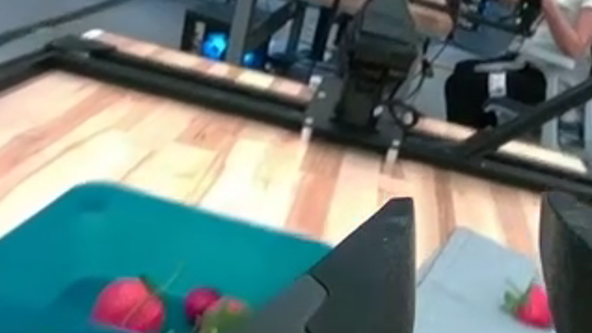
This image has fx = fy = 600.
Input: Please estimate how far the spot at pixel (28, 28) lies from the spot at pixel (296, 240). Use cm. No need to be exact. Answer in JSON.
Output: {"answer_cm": 315}
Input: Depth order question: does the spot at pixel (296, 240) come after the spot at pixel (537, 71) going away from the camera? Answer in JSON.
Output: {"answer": false}
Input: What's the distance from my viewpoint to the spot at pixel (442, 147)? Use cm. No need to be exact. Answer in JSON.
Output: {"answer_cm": 75}
